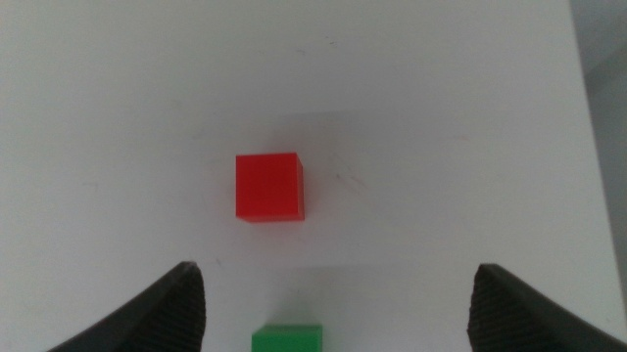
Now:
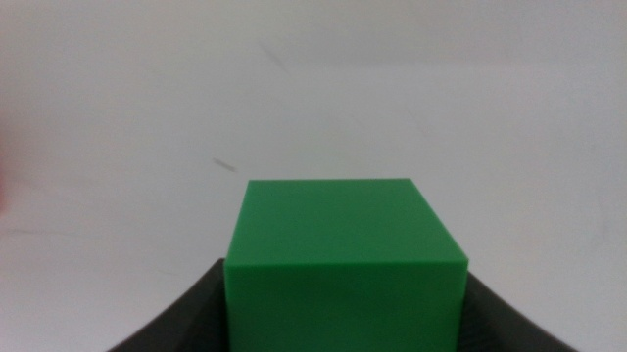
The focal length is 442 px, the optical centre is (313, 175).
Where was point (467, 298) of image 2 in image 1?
on the gripper
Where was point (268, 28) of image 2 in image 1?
[206, 245]
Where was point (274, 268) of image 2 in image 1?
moved
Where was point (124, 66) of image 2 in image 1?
[127, 269]
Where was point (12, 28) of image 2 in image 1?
[70, 252]
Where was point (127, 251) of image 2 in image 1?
out of view
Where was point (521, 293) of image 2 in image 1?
out of view
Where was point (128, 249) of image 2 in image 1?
out of view
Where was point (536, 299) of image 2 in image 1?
out of view
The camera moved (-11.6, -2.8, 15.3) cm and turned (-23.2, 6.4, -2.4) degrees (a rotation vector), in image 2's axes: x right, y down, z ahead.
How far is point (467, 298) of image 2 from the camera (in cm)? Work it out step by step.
In image 1: it moves with the camera, so can't triangulate
Depth ≈ 9.6 cm
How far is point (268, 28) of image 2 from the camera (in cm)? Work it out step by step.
In image 1: (206, 245)
Lens distortion: small
With the camera's turn undone = (206, 245) rotated by (23.2, -6.4, 2.4) degrees = (149, 56)
Shift in x = 149 - 268 = -119 px
Pixels from centre = 149 - 313 = -164 px
Depth = (focal length × move right - pixels from centre × move ahead) / shift = (442 × (-11.6) - (-164) × 15.3) / (-119) = (-5127.2 - (-2509.2)) / (-119) = -2618 / (-119) = 22.0 cm
